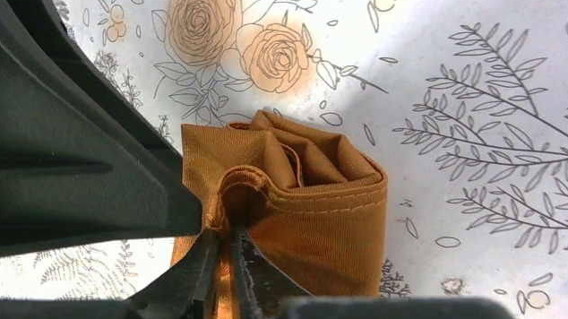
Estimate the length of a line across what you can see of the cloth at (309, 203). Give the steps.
True size ~ 6.2 cm
Opposite edges: (201, 201), (386, 205)
Size in the image = sqrt((386 - 201)**2 + (205 - 201)**2) = 185 px
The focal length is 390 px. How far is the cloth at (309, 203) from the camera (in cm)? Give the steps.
Depth = focal length * true size / size in the image = 390 * 6.2 / 185 = 13.1 cm
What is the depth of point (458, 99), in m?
0.126
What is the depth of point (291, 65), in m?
0.153
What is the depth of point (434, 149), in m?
0.132
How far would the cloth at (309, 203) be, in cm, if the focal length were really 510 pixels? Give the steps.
Depth = focal length * true size / size in the image = 510 * 6.2 / 185 = 17.1 cm
